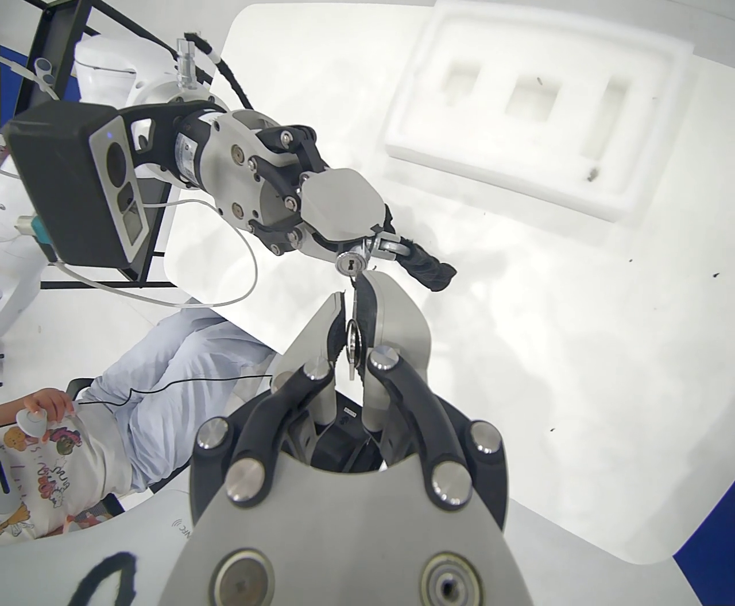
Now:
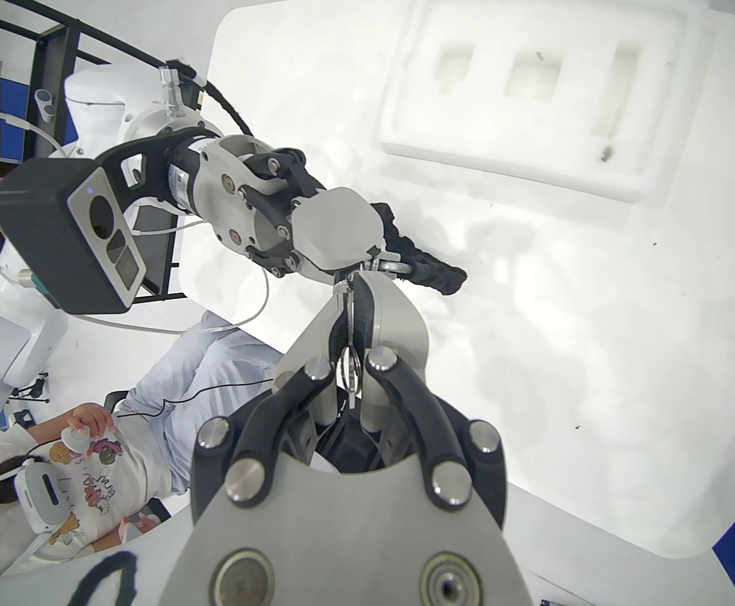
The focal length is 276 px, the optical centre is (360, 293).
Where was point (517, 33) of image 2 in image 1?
[520, 59]
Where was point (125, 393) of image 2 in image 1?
[90, 381]
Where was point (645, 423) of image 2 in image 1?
[615, 429]
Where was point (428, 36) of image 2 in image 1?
[438, 52]
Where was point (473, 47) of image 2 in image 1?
[479, 67]
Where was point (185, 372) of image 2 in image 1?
[158, 362]
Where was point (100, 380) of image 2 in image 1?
[60, 367]
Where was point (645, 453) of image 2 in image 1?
[614, 458]
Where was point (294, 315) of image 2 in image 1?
[281, 307]
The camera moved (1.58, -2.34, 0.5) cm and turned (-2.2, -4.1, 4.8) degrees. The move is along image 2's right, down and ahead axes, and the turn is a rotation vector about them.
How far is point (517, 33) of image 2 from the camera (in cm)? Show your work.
In image 1: (520, 59)
Lens distortion: too large to triangulate
Depth by eye ≈ 28.1 cm
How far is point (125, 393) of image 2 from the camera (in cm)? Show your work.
In image 1: (90, 381)
Lens distortion: too large to triangulate
Depth by eye ≈ 86.1 cm
